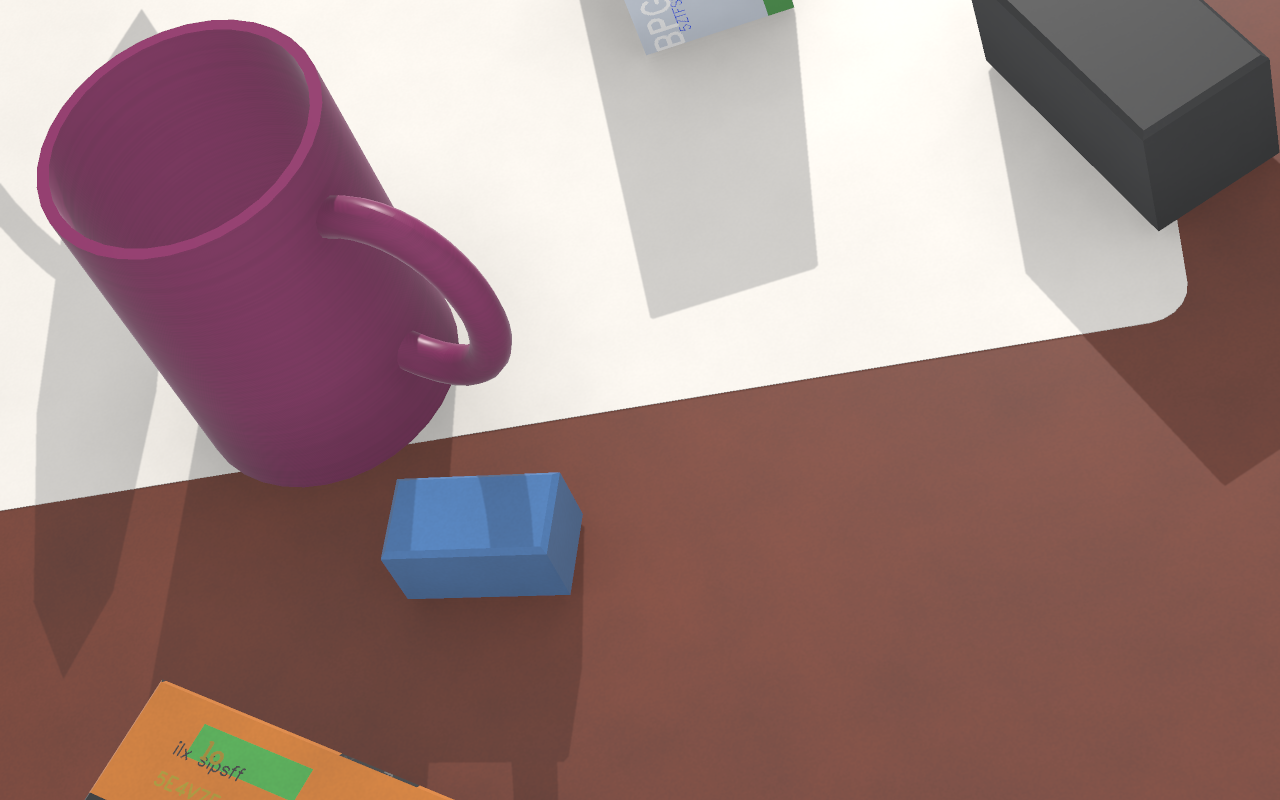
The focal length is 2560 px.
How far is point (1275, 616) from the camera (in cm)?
54.9
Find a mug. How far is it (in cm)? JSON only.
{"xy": [279, 280], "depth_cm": 57.9}
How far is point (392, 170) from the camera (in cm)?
69.3
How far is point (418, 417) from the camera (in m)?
0.637
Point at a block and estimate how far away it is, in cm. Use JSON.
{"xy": [483, 536], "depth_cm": 59.0}
